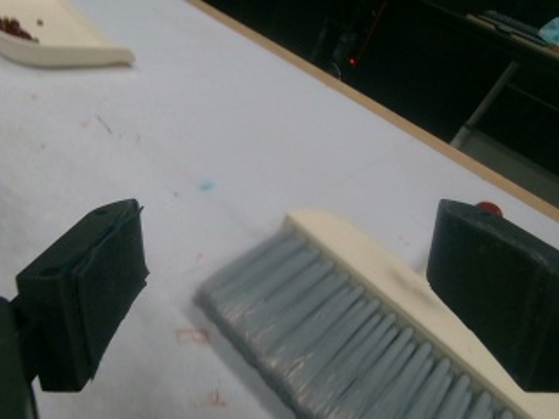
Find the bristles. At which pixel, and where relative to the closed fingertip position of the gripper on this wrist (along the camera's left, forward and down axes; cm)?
(341, 332), offset (-2.5, 5.5, 4.7)

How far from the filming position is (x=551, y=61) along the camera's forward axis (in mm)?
928

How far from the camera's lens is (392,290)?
0.617 ft

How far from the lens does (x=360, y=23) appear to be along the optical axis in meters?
1.91

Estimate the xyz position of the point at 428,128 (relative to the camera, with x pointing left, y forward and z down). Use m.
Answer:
(-0.659, 1.721, -0.360)

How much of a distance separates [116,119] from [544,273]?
0.26 m

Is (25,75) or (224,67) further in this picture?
(224,67)

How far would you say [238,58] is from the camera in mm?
436

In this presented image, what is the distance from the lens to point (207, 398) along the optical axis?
0.14 metres

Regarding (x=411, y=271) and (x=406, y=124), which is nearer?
(x=411, y=271)

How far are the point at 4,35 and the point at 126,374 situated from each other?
0.27 m

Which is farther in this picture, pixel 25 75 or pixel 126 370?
pixel 25 75

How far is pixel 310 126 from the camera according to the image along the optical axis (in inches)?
14.14

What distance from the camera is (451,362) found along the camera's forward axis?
0.17 m

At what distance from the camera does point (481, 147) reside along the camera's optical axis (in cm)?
156.0

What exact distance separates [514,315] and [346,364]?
9.3 cm

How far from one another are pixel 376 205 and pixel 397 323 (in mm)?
124

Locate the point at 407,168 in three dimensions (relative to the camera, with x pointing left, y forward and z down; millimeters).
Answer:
(-118, 357, -38)
